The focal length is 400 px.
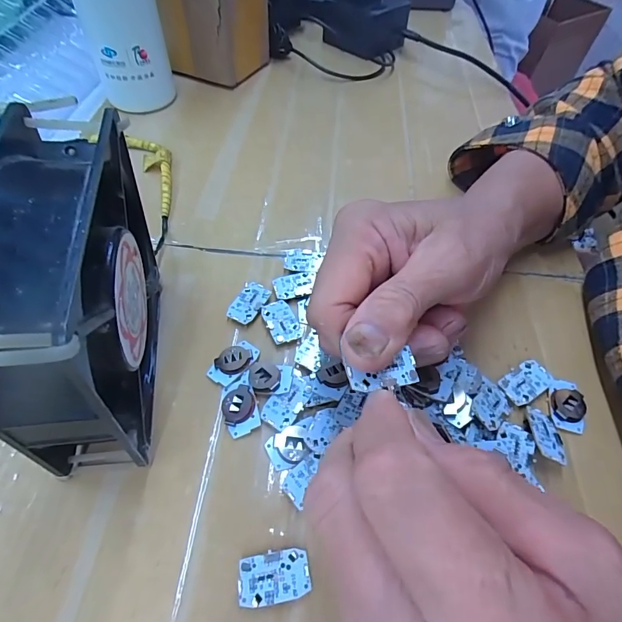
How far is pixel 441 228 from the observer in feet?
0.564

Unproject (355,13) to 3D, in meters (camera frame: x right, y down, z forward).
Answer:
(0.049, -0.329, 0.436)

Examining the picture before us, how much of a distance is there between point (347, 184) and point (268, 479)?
9.19 inches

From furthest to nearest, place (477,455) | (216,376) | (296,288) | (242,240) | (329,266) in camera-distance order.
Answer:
1. (242,240)
2. (296,288)
3. (216,376)
4. (329,266)
5. (477,455)

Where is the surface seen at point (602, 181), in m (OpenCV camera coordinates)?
(0.193, -0.086, 0.261)

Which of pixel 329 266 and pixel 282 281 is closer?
pixel 329 266

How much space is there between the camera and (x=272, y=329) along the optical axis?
0.776 feet

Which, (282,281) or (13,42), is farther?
(13,42)

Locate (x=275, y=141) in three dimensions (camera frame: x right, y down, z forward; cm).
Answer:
(-3.2, -15.5, 36.2)

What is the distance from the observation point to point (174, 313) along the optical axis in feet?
0.816

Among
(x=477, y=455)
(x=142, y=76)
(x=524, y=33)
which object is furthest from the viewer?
(x=524, y=33)

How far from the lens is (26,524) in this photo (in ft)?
0.581

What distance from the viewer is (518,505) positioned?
0.373 feet

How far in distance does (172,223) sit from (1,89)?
0.731 ft

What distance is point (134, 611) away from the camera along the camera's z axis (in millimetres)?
163

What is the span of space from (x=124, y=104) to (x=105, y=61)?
36 millimetres

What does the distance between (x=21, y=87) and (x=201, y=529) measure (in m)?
0.407

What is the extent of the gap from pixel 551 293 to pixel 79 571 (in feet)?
1.004

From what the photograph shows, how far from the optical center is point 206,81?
1.334 ft

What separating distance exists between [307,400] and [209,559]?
0.275ft

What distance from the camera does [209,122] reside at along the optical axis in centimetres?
37.8

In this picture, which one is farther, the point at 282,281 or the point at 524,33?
the point at 524,33

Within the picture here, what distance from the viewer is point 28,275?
0.396ft
